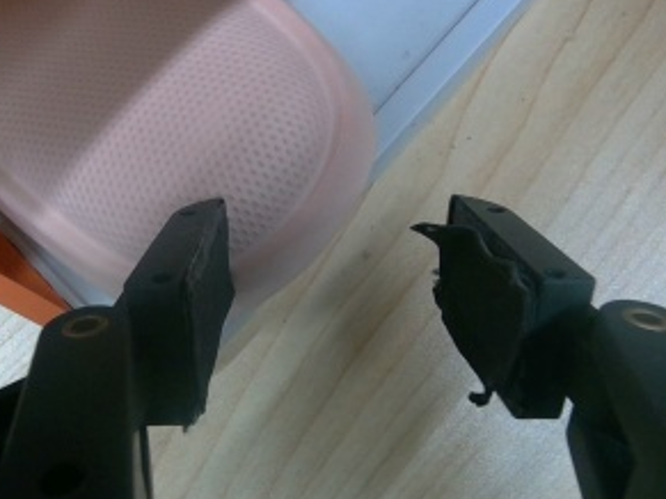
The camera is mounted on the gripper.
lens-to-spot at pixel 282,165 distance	112 mm
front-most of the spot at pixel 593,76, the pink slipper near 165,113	the pink slipper near 165,113
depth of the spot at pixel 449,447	133 mm
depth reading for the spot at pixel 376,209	146 mm
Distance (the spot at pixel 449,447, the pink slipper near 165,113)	111 mm
